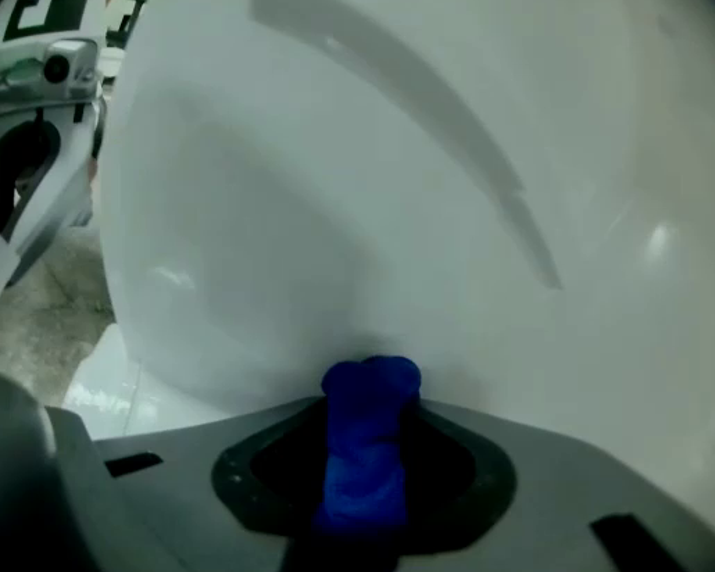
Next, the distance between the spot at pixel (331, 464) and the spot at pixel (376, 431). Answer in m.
roughly 0.03 metres
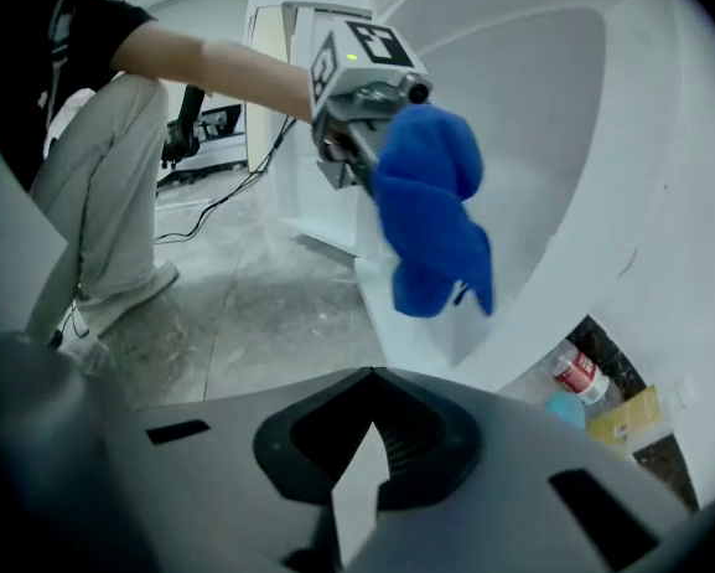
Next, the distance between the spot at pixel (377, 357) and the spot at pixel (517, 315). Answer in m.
roughly 0.20 metres
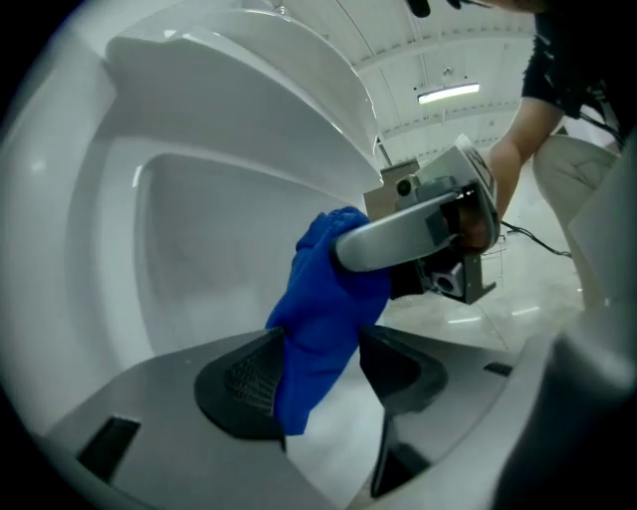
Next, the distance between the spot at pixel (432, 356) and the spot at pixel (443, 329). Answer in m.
roughly 0.54 metres
